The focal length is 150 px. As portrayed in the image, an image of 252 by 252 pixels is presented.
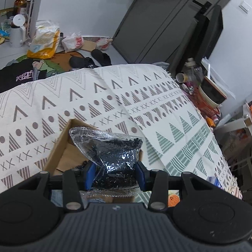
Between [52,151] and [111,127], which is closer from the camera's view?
[52,151]

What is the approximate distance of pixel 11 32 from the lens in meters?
0.719

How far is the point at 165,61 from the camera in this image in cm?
116.9

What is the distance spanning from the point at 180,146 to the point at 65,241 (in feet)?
1.611

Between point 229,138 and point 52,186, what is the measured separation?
1098 mm

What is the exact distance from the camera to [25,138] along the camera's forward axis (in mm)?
269

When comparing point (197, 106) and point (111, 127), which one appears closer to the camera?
point (111, 127)

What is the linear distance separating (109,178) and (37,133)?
24.8 centimetres

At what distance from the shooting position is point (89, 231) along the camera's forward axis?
0.138 ft

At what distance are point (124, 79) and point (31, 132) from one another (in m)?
0.366

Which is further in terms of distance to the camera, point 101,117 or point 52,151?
point 101,117

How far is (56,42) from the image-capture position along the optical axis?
35.62 inches

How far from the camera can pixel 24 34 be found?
2.616 feet

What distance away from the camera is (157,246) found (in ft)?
0.119

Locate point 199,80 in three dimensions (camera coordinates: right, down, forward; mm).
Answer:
(432, -266, 743)

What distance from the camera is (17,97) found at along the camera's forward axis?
0.292m

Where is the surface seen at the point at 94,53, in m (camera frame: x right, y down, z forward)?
(-0.283, -0.679, 1.213)
